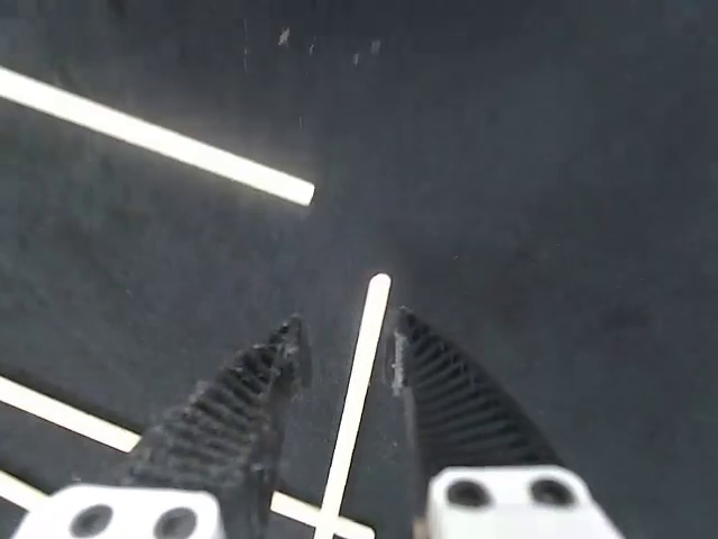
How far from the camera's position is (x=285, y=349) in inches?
4.68

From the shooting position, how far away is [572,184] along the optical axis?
0.551ft

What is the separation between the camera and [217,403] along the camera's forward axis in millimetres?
100

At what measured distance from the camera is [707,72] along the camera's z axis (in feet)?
0.540

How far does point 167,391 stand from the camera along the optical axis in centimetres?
16.9

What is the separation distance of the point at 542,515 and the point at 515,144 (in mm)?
120

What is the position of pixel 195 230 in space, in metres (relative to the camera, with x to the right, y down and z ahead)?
(-0.049, -0.011, 0.159)

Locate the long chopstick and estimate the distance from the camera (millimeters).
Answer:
(158, 137), 152 millimeters

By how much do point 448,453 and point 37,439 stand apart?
0.484 ft

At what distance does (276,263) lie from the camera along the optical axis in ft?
0.537

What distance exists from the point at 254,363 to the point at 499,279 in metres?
0.095

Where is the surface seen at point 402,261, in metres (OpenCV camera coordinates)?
(0.016, -0.001, 0.168)

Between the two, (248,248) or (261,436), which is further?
(248,248)

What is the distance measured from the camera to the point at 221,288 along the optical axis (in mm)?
164

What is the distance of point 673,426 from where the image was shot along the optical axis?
0.192 meters

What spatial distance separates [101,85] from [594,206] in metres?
0.158

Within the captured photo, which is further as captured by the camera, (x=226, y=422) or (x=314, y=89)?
(x=314, y=89)
